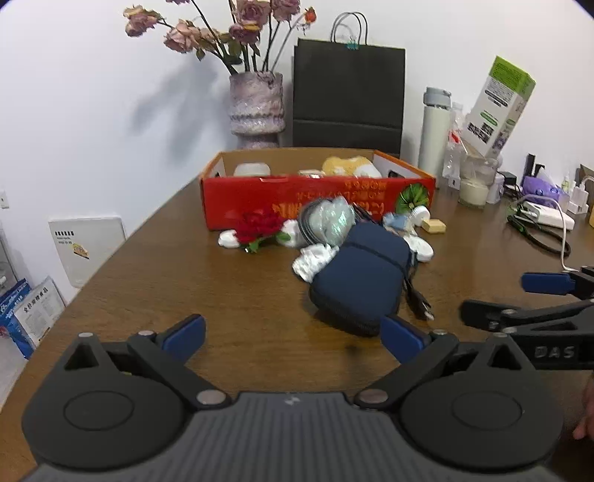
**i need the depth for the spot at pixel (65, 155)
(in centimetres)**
68.2 cm

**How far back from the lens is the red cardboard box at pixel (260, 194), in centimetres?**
33.1 cm

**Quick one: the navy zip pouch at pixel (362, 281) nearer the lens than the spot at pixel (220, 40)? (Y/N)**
Y

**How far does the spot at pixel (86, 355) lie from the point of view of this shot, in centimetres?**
7.1 cm

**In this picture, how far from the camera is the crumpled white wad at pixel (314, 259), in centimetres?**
24.9 cm

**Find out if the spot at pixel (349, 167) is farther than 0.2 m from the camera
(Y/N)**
Y

